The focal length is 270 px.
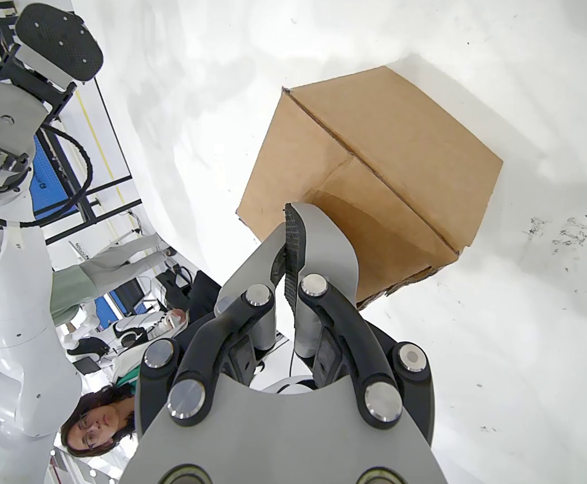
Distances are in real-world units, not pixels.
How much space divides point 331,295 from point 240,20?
0.687ft

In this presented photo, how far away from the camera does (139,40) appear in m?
0.275

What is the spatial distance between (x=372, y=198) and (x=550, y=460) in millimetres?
265

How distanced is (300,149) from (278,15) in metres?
0.122

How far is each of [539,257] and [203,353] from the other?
16.7cm

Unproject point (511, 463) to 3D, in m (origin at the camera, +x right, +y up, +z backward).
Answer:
(0.185, -0.190, -0.221)

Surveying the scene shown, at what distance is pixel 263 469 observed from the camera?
5.2cm

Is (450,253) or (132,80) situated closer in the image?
(450,253)

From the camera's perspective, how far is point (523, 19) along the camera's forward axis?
0.092 metres

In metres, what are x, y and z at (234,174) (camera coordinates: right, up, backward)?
(-0.072, 0.070, -0.290)

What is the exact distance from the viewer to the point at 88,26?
331mm

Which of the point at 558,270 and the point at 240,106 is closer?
the point at 558,270

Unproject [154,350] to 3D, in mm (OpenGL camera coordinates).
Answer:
(-39, -30, -74)

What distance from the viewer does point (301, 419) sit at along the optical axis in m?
0.058

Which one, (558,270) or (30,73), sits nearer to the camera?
(558,270)

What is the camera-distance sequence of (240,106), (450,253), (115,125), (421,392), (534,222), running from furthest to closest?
1. (115,125)
2. (240,106)
3. (534,222)
4. (450,253)
5. (421,392)

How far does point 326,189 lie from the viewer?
0.361 feet

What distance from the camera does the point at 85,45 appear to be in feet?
0.602

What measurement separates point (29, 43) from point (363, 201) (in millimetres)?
260

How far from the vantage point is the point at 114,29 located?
294 mm

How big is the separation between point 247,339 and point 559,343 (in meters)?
0.186

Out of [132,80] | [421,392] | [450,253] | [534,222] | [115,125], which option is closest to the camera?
[421,392]

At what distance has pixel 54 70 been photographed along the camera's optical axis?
185 millimetres
